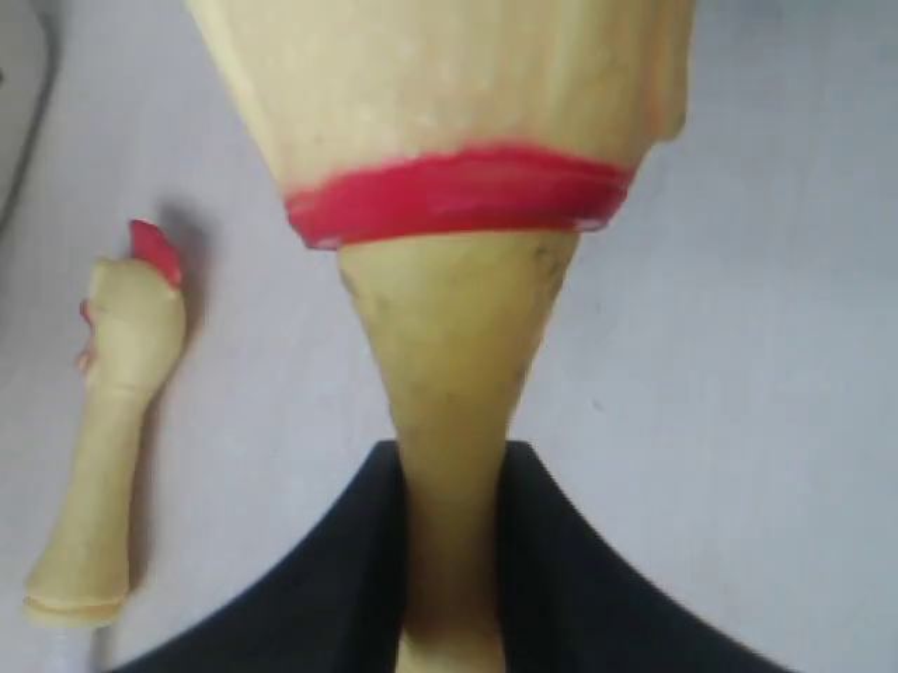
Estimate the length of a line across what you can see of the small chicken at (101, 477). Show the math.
True span ≈ 16.6 cm
Endpoints: (72, 625), (151, 226)
Apparent span = √((151 − 72)² + (625 − 226)²) = 407 px
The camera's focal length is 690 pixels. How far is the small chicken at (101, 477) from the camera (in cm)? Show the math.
Depth = focal length × true span / apparent span = 690 × 16.6 / 407 = 28.1 cm
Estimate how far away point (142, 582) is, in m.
0.30
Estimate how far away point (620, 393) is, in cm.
28.7
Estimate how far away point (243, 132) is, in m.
0.33
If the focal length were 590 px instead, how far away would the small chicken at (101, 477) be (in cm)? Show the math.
Depth = focal length × true span / apparent span = 590 × 16.6 / 407 = 24.1 cm
